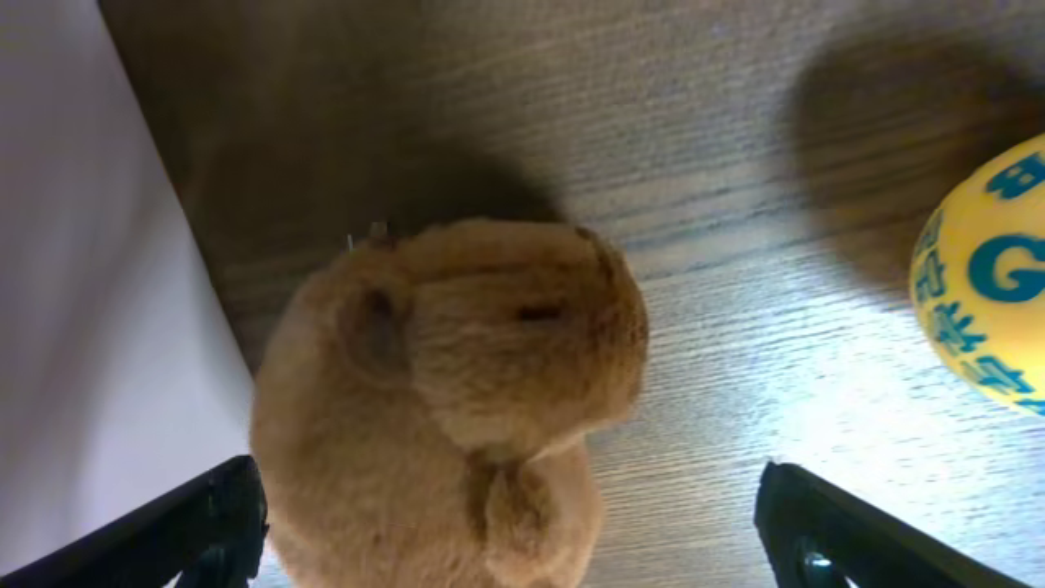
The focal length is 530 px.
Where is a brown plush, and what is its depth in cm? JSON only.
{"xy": [454, 358], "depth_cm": 9.8}
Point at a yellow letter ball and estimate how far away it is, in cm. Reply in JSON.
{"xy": [977, 262], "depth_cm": 10.8}
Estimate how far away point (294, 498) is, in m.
0.103
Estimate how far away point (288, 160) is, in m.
0.152
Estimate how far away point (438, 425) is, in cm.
10.0
